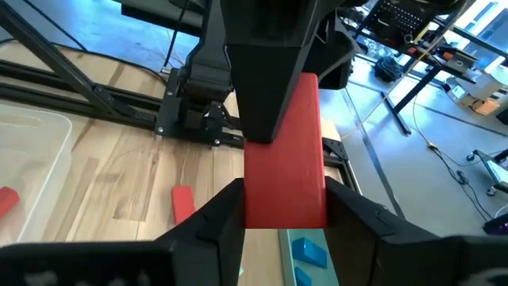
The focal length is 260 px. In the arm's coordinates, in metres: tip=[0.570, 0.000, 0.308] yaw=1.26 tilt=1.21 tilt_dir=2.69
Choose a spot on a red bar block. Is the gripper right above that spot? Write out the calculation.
Red bar block: pixel (9, 197)
Spot straight below the gripper: (284, 187)
Offset right in the image ≈ -0.230 m
Offset up in the image ≈ 0.114 m (measured in the arm's xy plane; from this camera angle, the point appears below the landing spot)
Image right, in the arm's axes = (cos(yaw), sin(yaw)) = (cos(1.26), sin(1.26)) = (0.306, 0.952)
Image up, in the arm's axes = (-sin(yaw), cos(yaw)) = (-0.952, 0.306)
Move = offset right · image right + offset up · image up = -0.230 · (0.306, 0.952) + 0.114 · (-0.952, 0.306) = (-0.179, -0.184) m
Target = tip + move = (0.570, 0.000) + (-0.179, -0.184) = (0.391, -0.184) m
Length of the move = √((-0.179)² + (-0.184)²) = 0.257 m
Lined up (within 0.02 m)? 0.257 ≥ 0.02, so no
